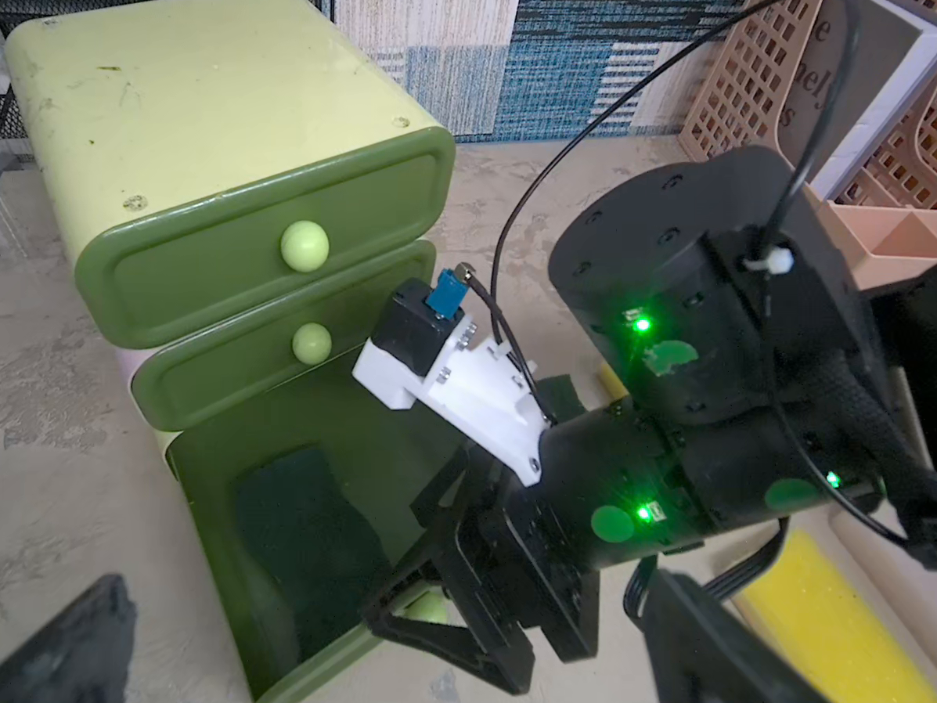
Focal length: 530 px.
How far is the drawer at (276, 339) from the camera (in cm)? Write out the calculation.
Real size ≈ 19.7 cm
Opposite edges: (138, 406), (433, 264)
Apparent size = √((433 − 138)² + (406 − 264)²) = 327 px
Depth = focal length × real size / apparent size = 530 × 19.7 / 327 = 31.9 cm
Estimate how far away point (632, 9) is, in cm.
62.2
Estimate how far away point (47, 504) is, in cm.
36.4
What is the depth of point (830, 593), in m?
0.345
